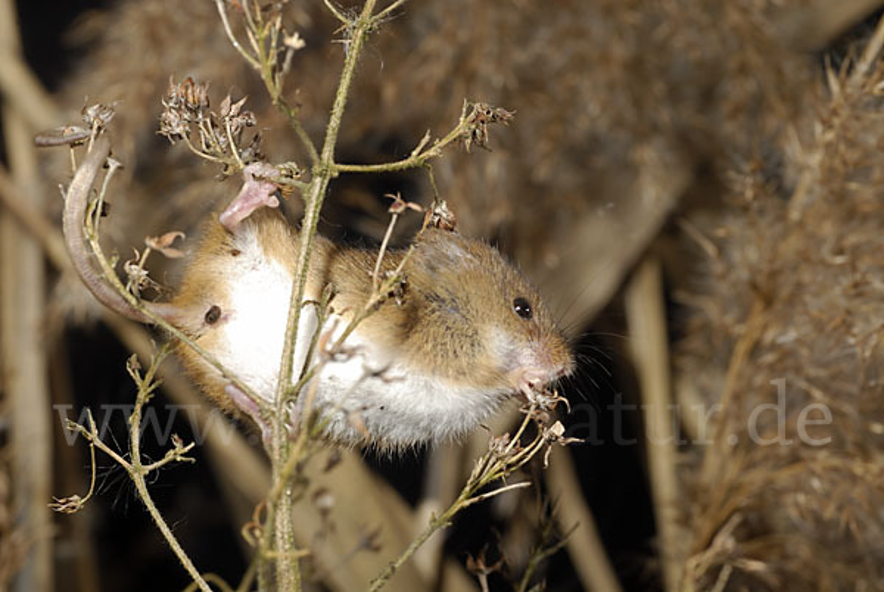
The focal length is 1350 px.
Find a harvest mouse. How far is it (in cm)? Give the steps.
Position in the image: (386, 355)
Edges: (68, 245), (567, 373)
Span in the image = √((567 − 68)² + (373 − 245)²) = 515 px
Real span ≈ 7.0 cm
Depth = focal length × real span ÷ span in the image = 1350 × 7.0 ÷ 515 = 18.3 cm
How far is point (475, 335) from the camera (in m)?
0.19
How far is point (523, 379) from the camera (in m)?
0.19
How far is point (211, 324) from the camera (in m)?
0.18
